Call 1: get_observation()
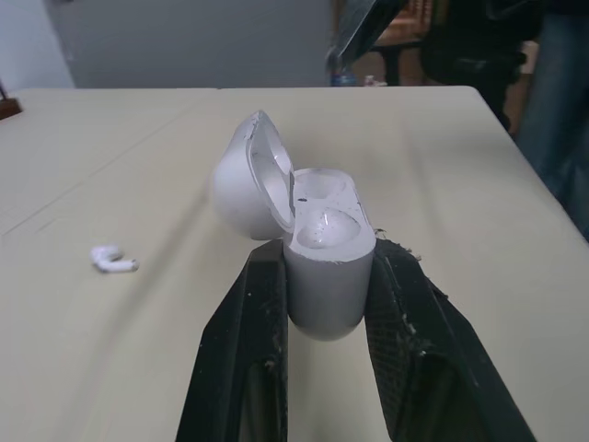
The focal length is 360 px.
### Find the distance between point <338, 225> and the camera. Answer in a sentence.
The distance between the lens and point <338, 225> is 0.084 meters.

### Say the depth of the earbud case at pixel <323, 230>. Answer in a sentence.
The camera is separated from the earbud case at pixel <323, 230> by 0.082 meters.

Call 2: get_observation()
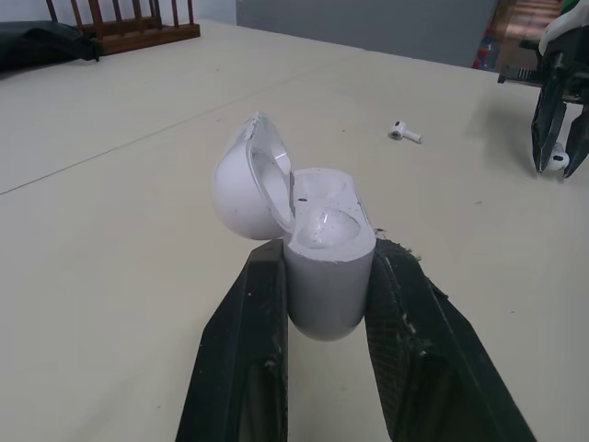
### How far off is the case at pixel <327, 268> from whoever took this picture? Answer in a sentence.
The depth of the case at pixel <327, 268> is 0.075 meters.

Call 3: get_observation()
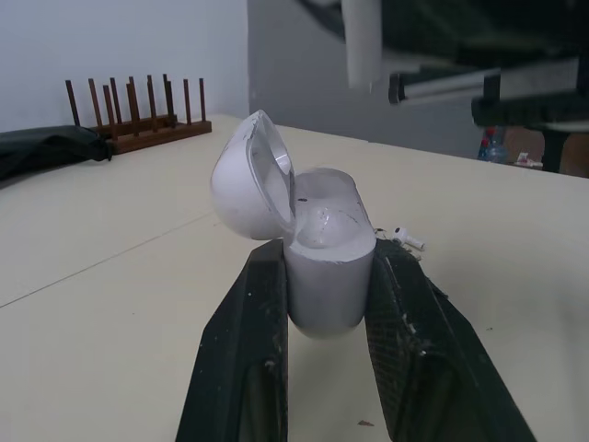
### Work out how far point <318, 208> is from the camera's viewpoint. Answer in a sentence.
The depth of point <318, 208> is 0.087 meters.

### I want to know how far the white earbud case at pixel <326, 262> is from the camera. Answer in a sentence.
From the viewpoint of this photo, the white earbud case at pixel <326, 262> is 0.076 meters away.

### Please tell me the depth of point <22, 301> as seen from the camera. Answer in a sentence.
In this image, the depth of point <22, 301> is roughly 0.236 meters.

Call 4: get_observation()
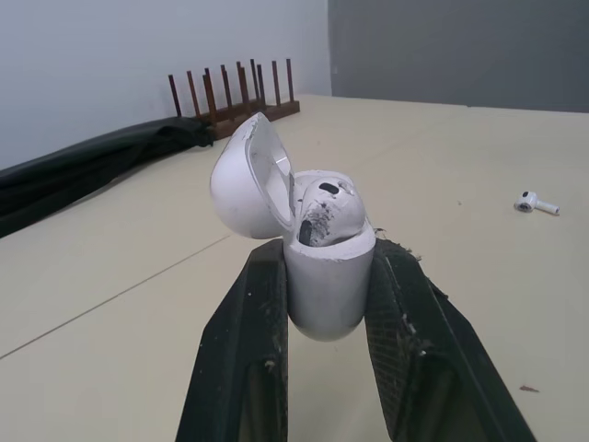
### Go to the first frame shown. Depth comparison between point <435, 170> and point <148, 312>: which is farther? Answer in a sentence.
Of point <435, 170> and point <148, 312>, the one with the larger depth is point <435, 170>.

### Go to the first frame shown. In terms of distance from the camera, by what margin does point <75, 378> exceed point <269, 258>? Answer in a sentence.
Taking point <269, 258> as the reference, point <75, 378> is farther away by 0.076 meters.

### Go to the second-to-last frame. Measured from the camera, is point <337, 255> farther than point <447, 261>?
nope

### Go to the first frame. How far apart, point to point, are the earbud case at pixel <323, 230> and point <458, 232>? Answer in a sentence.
In the real scene, the earbud case at pixel <323, 230> and point <458, 232> are separated by 0.170 meters, point to point.

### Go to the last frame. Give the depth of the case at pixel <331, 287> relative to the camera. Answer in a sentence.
The case at pixel <331, 287> has a depth from the camera of 0.076 meters.

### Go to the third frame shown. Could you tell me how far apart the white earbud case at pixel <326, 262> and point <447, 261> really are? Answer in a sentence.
A straight line from the white earbud case at pixel <326, 262> to point <447, 261> would be 0.249 meters long.

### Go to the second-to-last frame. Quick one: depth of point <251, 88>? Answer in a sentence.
Measured from the camera, point <251, 88> is 1.030 meters away.

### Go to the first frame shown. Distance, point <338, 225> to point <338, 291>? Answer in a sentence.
The Euclidean distance from point <338, 225> to point <338, 291> measures 0.015 meters.

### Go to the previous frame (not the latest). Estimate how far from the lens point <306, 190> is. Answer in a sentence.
The picture puts point <306, 190> at a depth of 0.097 meters.

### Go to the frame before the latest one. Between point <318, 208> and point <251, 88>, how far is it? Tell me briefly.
Straight-line distance, point <251, 88> to point <318, 208>: 1.023 meters.

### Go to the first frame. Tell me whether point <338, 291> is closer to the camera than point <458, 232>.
yep

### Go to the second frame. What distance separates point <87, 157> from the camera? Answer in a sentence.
From the lens, point <87, 157> is about 0.277 meters away.

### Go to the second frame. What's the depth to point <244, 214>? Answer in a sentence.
Seen from the camera, point <244, 214> lies at a depth of 0.083 meters.

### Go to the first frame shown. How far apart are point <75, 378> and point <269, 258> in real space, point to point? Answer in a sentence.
distance from point <75, 378> to point <269, 258> is roughly 0.132 meters

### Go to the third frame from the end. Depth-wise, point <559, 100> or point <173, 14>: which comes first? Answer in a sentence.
Of point <559, 100> and point <173, 14>, the one in front from the camera's view is point <559, 100>.

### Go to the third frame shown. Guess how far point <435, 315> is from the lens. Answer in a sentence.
Point <435, 315> is at a depth of 0.065 meters.

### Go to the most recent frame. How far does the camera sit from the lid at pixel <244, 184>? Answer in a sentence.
Seen from the camera, the lid at pixel <244, 184> lies at a depth of 0.070 meters.

